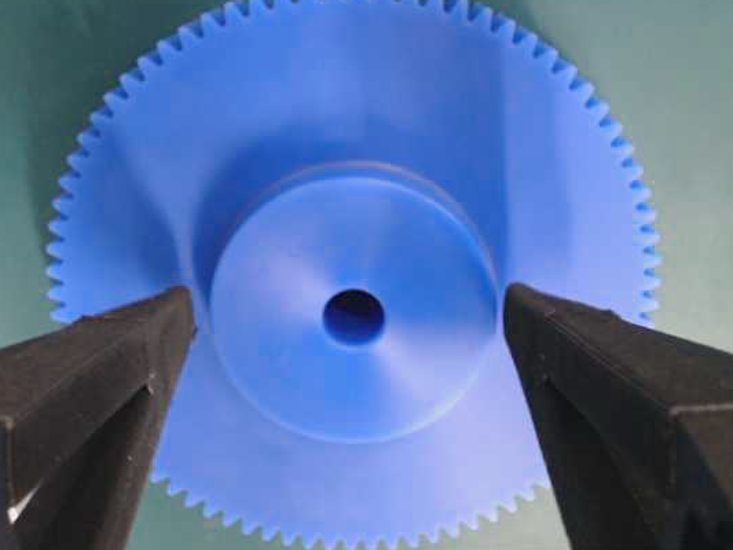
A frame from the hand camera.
Prompt: More than 12 inches between the camera and the point at (204, 536)? (yes/no)
Response: No.

Prompt: Guess how far the point at (281, 77) is from the lens.
Response: 7.1 inches.

Prompt: Need the farther of the point at (299, 332) and the point at (524, 316) from the camera.
Response: Farther: the point at (299, 332)

